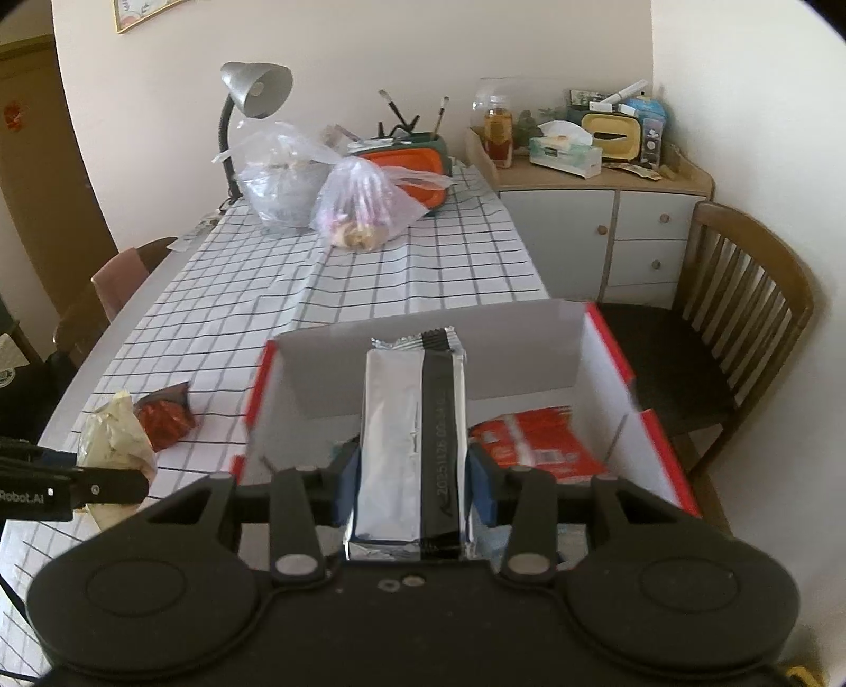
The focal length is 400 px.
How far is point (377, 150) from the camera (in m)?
0.624
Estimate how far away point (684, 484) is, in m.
0.181
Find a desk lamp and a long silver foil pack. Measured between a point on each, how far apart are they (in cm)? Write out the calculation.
Desk lamp: pixel (259, 86), depth ≈ 61.8 cm
Long silver foil pack: pixel (410, 507), depth ≈ 11.4 cm
Gap in the image plane ≈ 68.6 cm
Depth gap = 61.8 - 11.4 = 50.4 cm
Straight-line distance = √(gap in the image plane² + depth gap²) = √(68.6² + 50.4²) = 85.1 cm
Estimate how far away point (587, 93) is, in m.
0.843
